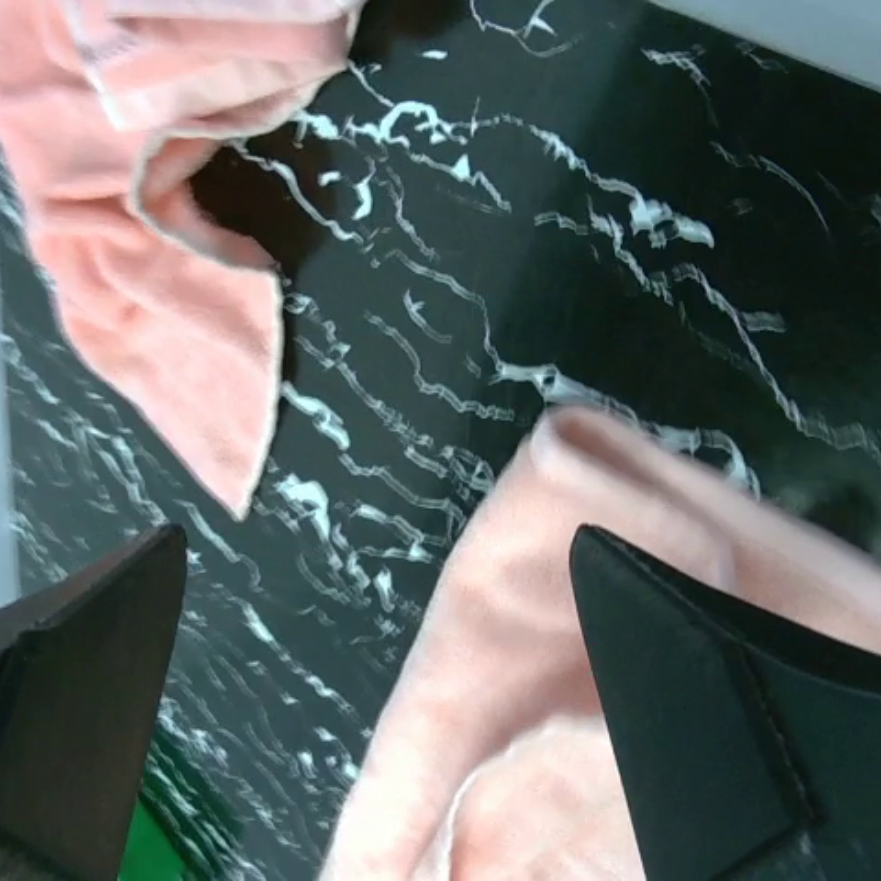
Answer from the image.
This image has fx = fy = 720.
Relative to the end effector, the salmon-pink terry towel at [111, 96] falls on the left.
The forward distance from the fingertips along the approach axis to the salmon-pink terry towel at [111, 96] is 24.4 centimeters.
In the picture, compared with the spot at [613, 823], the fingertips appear higher.
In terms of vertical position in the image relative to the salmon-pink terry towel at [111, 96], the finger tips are further down.
